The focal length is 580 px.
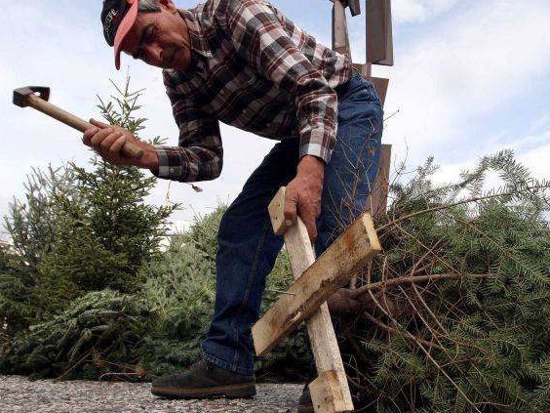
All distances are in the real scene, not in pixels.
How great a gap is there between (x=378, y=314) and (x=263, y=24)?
1.40 m

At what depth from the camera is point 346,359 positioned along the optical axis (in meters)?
2.78

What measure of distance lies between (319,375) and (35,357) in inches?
132

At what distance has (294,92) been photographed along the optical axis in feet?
8.38

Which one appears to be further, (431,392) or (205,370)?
(205,370)

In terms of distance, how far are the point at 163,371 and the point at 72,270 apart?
2715mm

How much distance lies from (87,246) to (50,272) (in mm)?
813

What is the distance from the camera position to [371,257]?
196 centimetres

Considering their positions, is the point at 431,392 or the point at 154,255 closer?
the point at 431,392

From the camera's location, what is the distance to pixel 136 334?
4.80m

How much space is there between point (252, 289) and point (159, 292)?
314 cm

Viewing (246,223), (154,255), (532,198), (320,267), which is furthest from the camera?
(154,255)

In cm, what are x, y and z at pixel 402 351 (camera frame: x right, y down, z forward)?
(52, 60, 238)

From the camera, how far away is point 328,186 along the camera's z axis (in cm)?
268

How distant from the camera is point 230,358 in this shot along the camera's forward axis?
3.03 meters

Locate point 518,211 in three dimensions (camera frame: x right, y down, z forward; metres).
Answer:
(1.10, 0.02, 2.61)

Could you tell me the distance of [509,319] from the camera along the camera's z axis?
2331 millimetres

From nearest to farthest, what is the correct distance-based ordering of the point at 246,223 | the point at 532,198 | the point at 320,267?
the point at 320,267
the point at 532,198
the point at 246,223

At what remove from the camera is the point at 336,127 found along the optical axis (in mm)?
2511

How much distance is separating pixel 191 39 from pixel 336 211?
3.57 ft

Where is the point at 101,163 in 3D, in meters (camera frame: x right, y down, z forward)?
(-2.22, -0.55, 7.50)

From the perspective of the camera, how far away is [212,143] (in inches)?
134
